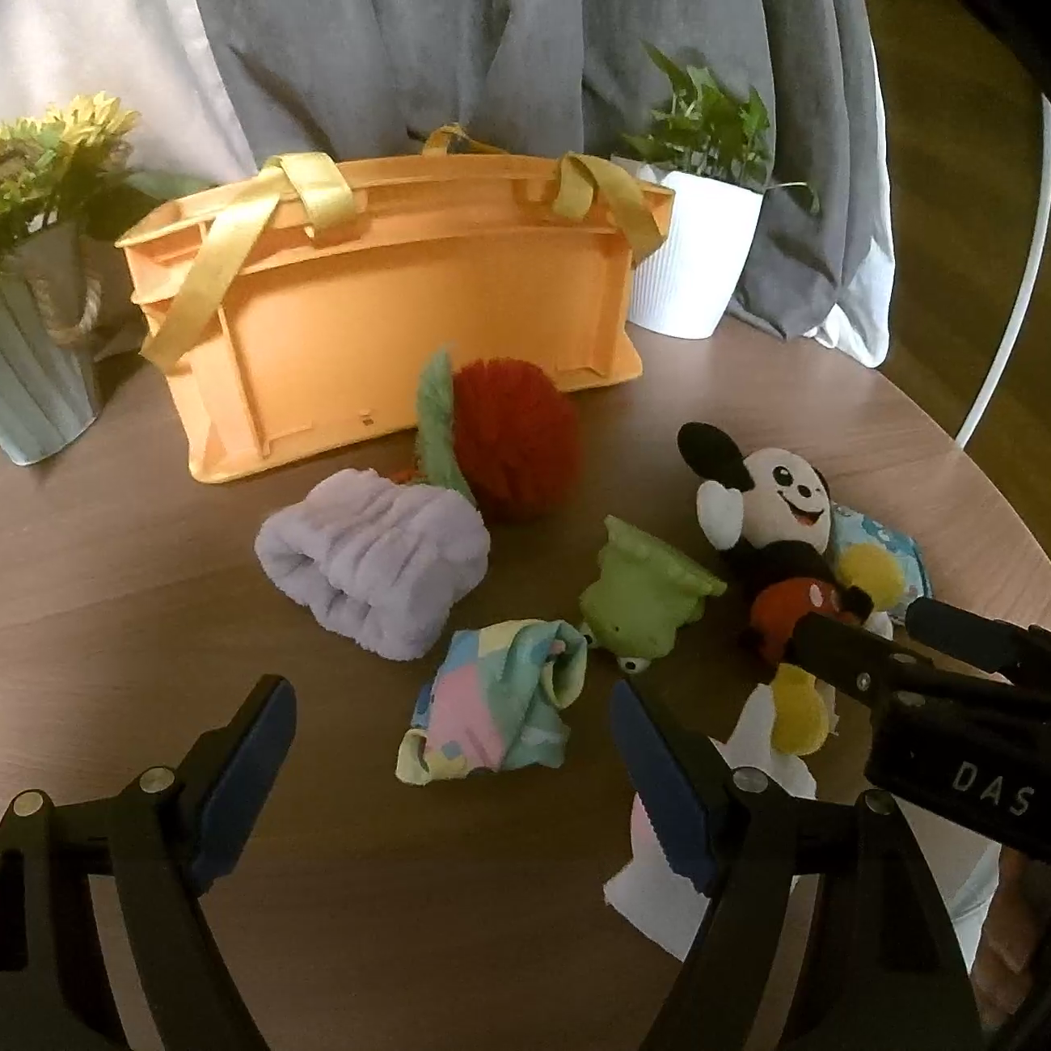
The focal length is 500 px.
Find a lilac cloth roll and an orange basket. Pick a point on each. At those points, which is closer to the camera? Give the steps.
Lilac cloth roll: pixel (370, 567), depth ≈ 15.4 cm
Orange basket: pixel (394, 340), depth ≈ 23.4 cm
Comparison: 15.4 < 23.4
Closer: lilac cloth roll
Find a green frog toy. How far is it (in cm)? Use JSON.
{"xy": [645, 599], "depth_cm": 16.4}
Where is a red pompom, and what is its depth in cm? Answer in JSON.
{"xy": [516, 437], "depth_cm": 20.1}
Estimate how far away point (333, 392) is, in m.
0.243
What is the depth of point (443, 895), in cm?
12.7
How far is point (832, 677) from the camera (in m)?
0.113
